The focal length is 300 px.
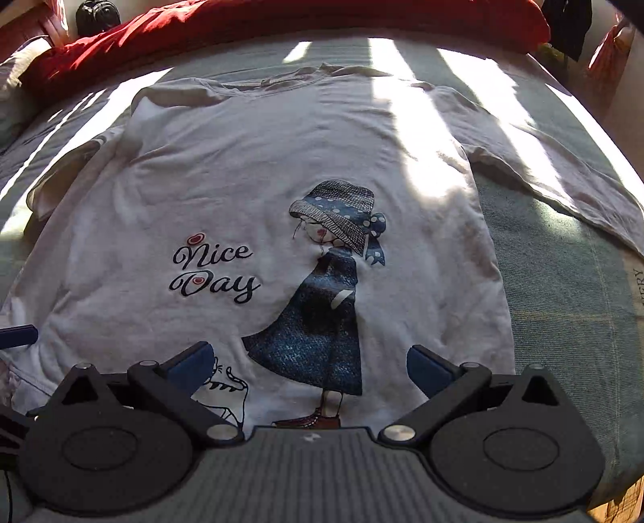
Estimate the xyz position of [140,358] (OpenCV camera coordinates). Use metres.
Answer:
(-0.115, 0.055, 0.173)

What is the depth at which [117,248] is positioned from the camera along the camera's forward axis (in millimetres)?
223

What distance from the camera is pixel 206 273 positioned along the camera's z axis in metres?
0.20

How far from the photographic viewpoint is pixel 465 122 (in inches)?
10.73

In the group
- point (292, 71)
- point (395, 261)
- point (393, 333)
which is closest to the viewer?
point (393, 333)

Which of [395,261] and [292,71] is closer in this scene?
[395,261]

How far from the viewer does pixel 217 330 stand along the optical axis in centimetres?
17.9

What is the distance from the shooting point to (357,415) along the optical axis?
0.15 m

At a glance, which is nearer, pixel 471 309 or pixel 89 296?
pixel 471 309

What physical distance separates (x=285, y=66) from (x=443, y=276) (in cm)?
42.1

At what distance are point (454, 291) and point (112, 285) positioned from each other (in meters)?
0.26

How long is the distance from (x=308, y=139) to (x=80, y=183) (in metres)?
0.26

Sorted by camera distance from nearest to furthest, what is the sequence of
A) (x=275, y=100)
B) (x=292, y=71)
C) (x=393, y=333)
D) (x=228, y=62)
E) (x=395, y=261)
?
1. (x=393, y=333)
2. (x=395, y=261)
3. (x=275, y=100)
4. (x=292, y=71)
5. (x=228, y=62)

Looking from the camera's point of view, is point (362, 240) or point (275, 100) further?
point (275, 100)

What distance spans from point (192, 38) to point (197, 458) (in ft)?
2.84

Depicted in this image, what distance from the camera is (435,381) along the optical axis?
0.326ft

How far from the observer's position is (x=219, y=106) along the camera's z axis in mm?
329

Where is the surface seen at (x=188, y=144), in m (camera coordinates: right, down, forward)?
(-0.135, -0.143, 0.285)

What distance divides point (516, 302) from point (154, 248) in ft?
0.91

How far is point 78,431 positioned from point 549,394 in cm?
12.2

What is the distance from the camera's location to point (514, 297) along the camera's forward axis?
17.5 cm

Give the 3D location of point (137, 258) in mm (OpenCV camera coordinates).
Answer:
(-143, -14, 216)

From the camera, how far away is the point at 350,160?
0.24m
